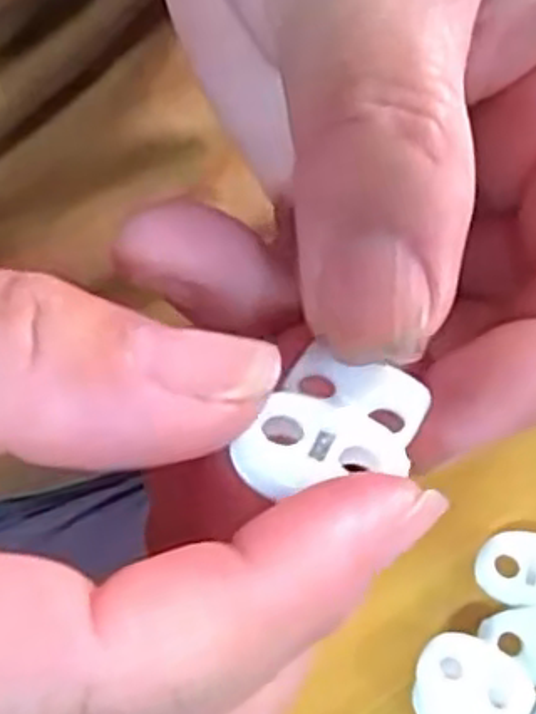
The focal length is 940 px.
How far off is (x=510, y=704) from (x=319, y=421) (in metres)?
0.078

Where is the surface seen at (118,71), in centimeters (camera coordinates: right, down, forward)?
(-3.1, -6.0, 22.3)

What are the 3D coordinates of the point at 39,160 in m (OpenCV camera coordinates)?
(-0.048, -0.041, 0.223)

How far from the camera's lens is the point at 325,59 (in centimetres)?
12.6

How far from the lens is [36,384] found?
0.106m

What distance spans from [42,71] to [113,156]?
25 mm

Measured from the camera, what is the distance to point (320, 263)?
12.5 centimetres

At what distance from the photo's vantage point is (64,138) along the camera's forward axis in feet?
0.736

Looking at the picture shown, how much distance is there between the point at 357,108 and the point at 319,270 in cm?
2.0

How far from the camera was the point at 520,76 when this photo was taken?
0.453 feet

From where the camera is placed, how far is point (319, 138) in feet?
0.410

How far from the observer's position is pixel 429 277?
0.123 meters

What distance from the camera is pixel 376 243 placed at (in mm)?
123

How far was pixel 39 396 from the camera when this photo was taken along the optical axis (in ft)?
0.348

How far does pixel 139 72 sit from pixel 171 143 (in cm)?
1.7

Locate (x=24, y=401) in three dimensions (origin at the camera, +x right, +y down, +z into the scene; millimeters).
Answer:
(-25, 5, 106)

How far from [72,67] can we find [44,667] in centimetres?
15.9
